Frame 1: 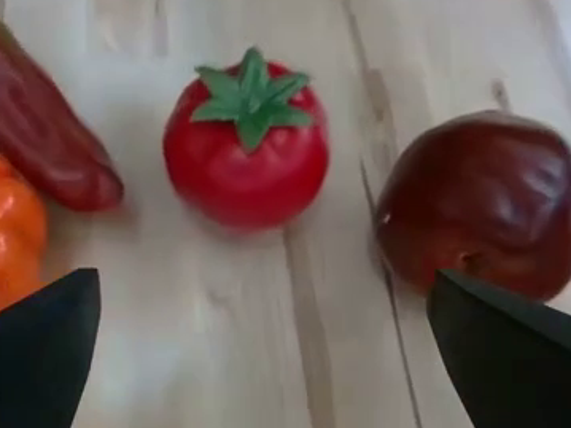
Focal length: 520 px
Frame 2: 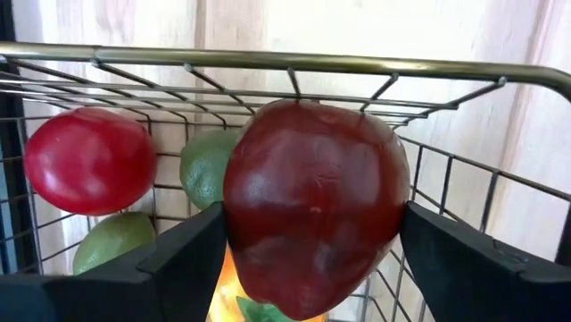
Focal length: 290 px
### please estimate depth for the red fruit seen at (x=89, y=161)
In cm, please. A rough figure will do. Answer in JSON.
{"answer_cm": 16}

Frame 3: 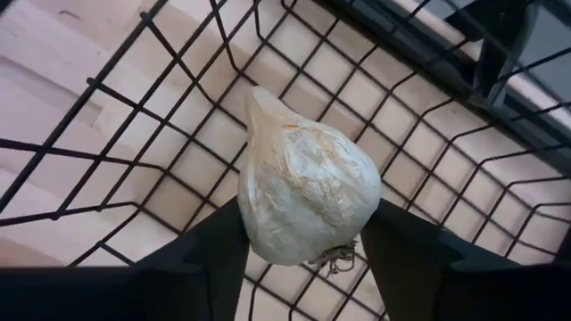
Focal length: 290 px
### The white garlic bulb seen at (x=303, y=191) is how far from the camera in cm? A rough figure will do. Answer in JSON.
{"answer_cm": 8}

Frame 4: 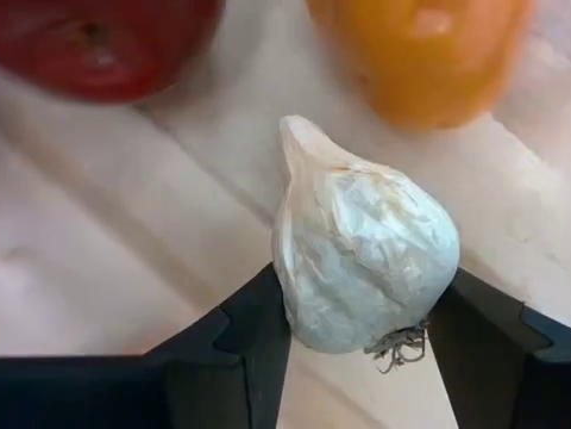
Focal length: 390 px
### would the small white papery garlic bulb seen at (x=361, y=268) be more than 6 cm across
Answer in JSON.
{"answer": false}

